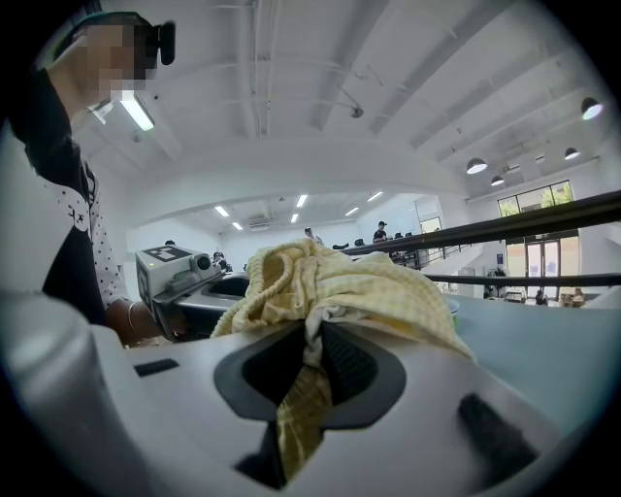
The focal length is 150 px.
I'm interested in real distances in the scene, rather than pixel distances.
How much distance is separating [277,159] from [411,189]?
3.551 meters

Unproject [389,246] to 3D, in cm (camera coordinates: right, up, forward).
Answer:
(49.5, 1.5, 92.8)

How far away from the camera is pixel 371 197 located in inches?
195.35

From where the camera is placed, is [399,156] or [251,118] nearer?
[251,118]

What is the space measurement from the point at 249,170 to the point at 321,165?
137.8 centimetres

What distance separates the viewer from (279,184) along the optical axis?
8.098ft

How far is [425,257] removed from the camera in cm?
366.0

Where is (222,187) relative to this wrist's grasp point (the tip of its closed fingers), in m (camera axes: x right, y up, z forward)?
(-1.609, 1.101, 2.080)

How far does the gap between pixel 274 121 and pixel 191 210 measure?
2226 mm

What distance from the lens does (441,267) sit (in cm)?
346.2

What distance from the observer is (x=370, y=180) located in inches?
118.85

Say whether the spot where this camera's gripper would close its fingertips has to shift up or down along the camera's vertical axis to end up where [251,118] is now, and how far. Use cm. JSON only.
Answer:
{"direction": "up", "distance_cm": 219.4}

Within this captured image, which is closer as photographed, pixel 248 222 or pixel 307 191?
pixel 307 191

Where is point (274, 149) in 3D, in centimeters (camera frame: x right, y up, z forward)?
(-80.1, 190.0, 243.8)

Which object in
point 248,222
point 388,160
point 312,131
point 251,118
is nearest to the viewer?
point 251,118

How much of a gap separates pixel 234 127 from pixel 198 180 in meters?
1.155

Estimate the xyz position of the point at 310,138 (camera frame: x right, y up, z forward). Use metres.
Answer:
(-0.105, 2.301, 2.648)

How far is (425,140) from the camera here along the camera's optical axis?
9.813ft

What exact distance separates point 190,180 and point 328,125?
9.445ft

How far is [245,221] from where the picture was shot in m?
5.082

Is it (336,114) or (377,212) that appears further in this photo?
(377,212)

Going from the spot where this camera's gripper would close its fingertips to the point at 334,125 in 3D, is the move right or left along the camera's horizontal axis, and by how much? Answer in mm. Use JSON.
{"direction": "right", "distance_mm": 404}

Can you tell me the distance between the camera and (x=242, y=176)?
7.485ft

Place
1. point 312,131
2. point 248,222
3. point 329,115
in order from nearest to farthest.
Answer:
point 329,115 < point 312,131 < point 248,222

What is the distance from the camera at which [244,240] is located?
17.483 feet

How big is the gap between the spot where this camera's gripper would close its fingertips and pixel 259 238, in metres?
5.838

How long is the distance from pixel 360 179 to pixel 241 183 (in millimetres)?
2401
